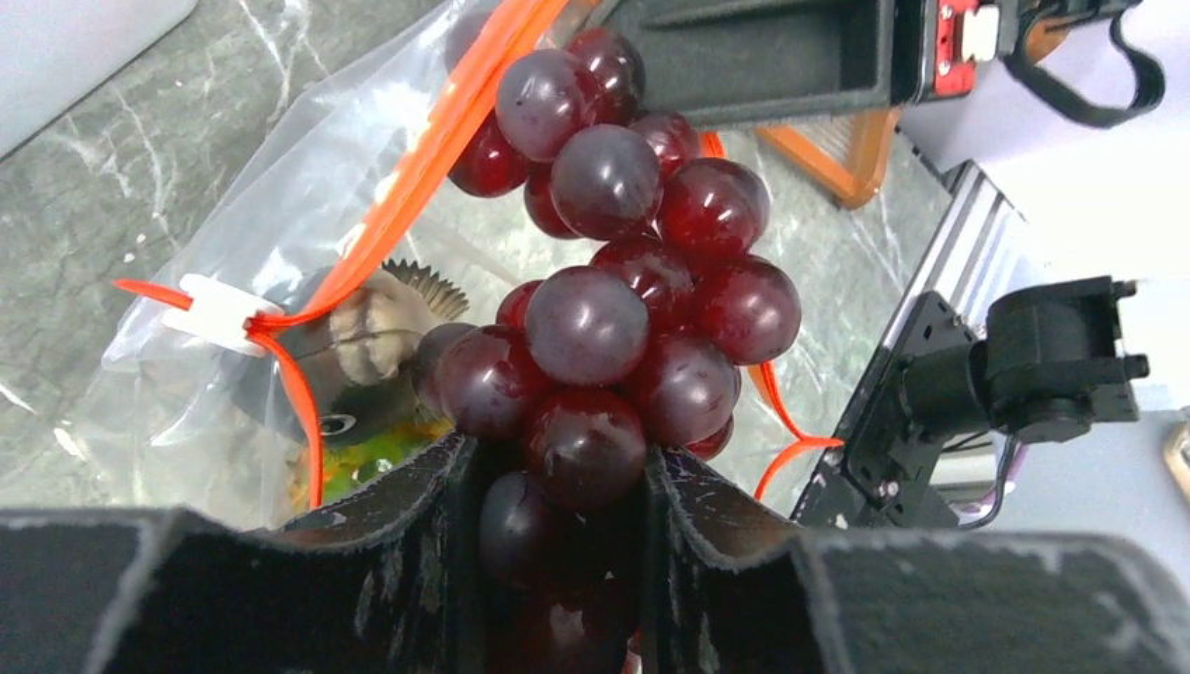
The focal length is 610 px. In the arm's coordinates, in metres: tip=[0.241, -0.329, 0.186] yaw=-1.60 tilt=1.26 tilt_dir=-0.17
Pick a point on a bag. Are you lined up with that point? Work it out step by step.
Bag: at (250, 270)
Where the gripper would land, going straight down: (568, 411)
Offset right in the image: about -0.075 m
Offset up in the image: about 0.025 m
Image right, in the arm's axes = (cos(yaw), sin(yaw)) = (cos(-1.60), sin(-1.60)) = (-0.029, -1.000)
Image up, in the arm's axes = (-sin(yaw), cos(yaw)) = (1.000, -0.029)
Move = offset right * image right + offset up * image up = -0.075 * (-0.029, -1.000) + 0.025 * (1.000, -0.029) = (0.027, 0.074) m
Target = tip + move = (0.241, -0.329) + (0.027, 0.074) = (0.268, -0.255) m
Distance to move = sqrt(0.027^2 + 0.074^2) = 0.079 m
Lined up (within 0.02 m)? 0.079 >= 0.02, so no
